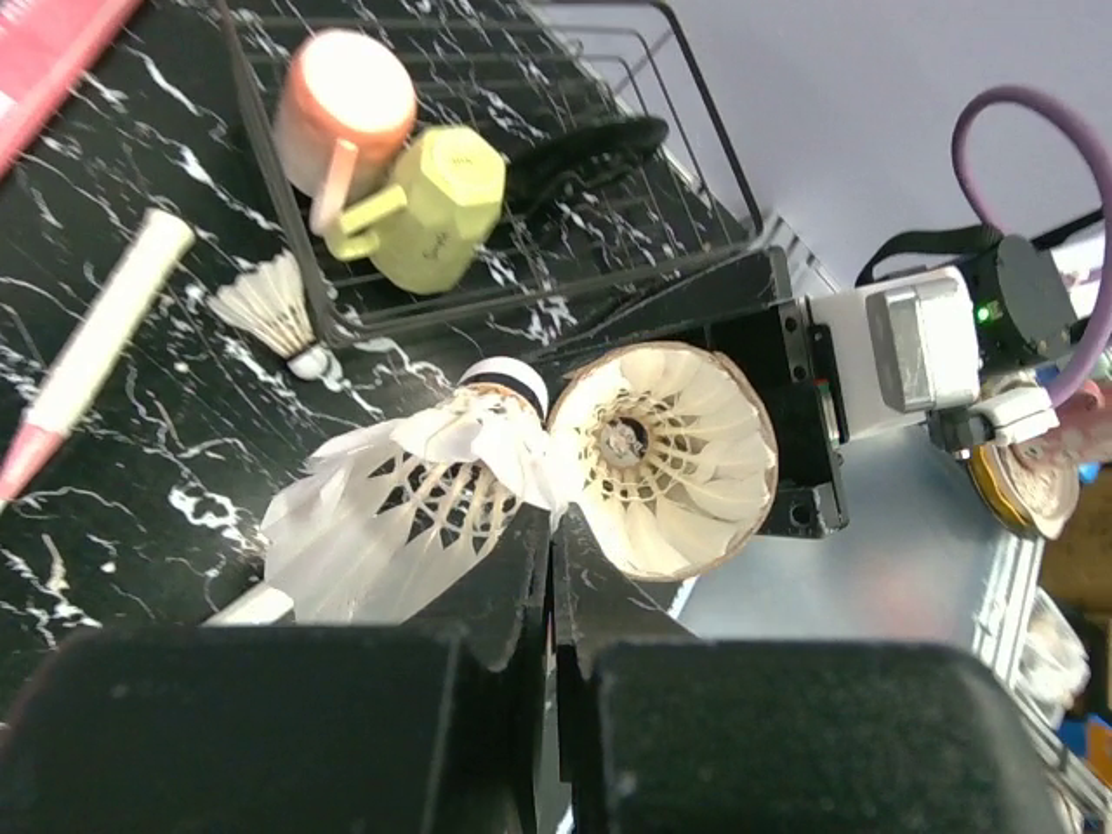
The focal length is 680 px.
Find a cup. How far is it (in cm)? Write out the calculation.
Pixel: (344, 113)
Endpoints: (296, 187), (381, 45)
Apparent span = √((381 − 296)² + (187 − 45)²) = 165 px
Actual span ≈ 11.5 cm
Depth = focal length × actual span / apparent span = 680 × 11.5 / 165 = 47.4 cm
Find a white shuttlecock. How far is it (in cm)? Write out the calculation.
Pixel: (662, 424)
Endpoints: (618, 350), (723, 560)
Apparent span = √((723 − 618)² + (560 − 350)²) = 235 px
Actual span ≈ 6.4 cm
Depth = focal length × actual span / apparent span = 680 × 6.4 / 235 = 18.5 cm
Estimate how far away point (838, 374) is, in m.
0.268
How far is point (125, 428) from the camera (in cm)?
43.4
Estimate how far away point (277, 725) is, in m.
0.031
